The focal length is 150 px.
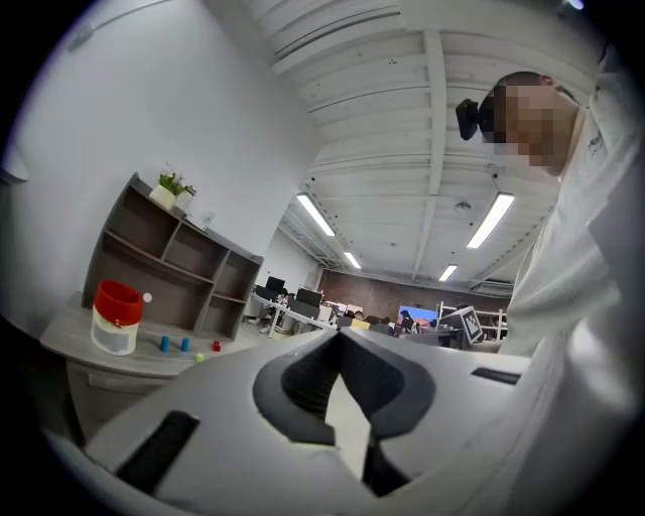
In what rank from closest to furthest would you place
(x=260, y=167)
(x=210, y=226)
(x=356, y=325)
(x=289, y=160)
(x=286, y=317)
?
(x=210, y=226), (x=260, y=167), (x=289, y=160), (x=356, y=325), (x=286, y=317)

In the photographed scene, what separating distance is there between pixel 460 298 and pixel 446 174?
4.290 meters

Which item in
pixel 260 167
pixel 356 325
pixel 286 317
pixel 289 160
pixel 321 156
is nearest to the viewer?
pixel 260 167

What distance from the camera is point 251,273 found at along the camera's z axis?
1049 millimetres

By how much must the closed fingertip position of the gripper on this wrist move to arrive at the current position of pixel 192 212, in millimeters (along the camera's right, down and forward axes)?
(-808, -304, 585)

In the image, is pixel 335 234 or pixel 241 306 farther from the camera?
pixel 335 234

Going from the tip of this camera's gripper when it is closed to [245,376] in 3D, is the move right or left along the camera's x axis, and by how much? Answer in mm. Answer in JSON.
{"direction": "left", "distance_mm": 43}

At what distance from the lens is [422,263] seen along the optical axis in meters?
3.755

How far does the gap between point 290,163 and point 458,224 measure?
2685mm

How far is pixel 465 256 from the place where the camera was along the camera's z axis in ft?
9.140

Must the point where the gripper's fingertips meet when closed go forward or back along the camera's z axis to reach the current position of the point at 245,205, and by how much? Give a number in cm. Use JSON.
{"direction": "forward", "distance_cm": 88.9}

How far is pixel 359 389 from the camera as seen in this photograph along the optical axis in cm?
7.7

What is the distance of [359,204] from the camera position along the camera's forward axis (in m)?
2.552

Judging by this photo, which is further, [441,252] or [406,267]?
[406,267]

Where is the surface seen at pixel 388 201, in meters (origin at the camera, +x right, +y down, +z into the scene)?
(0.933, -0.859, 2.258)

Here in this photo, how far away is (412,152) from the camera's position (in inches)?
55.60

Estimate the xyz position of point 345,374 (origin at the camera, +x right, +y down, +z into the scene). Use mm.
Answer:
(11, 88, 95)

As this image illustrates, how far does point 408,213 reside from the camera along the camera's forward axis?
234.1 centimetres

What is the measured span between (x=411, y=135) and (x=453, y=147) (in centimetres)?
47.6

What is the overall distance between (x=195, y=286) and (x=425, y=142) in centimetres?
235.3

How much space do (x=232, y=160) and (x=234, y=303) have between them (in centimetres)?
100.8

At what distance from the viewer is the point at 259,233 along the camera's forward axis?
1.139 metres

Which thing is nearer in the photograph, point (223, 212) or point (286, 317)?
point (223, 212)

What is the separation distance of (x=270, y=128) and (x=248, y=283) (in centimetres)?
126.8

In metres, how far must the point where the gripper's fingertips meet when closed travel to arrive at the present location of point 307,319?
2.867

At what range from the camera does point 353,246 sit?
4130mm

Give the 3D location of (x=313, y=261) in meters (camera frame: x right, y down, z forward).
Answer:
(-0.517, 0.216, 4.934)
